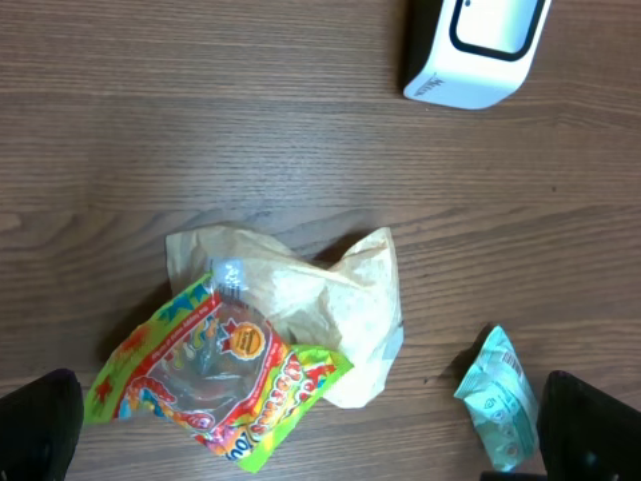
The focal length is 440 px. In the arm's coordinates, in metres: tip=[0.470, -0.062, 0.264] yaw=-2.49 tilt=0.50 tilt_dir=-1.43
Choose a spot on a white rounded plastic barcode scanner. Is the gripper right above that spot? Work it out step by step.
White rounded plastic barcode scanner: at (472, 48)
Spot straight below the gripper: (221, 279)
Gap right in the image ≈ 0.186 m
Gap up in the image ≈ 0.176 m
Image right, in the arm's axes = (cos(yaw), sin(yaw)) = (cos(-2.49), sin(-2.49)) = (-0.795, -0.606)
Image up, in the arm's axes = (-sin(yaw), cos(yaw)) = (0.606, -0.795)
Move = gap right × image right + gap up × image up = 0.186 × (-0.795, -0.606) + 0.176 × (0.606, -0.795) = (-0.041, -0.253) m
New position = tip + move = (0.470, -0.062) + (-0.041, -0.253) = (0.429, -0.315) m
Distance to move = √((-0.041)² + (-0.253)²) = 0.256 m
Lined up (within 0.02 m)? 0.256 ≥ 0.02, so no
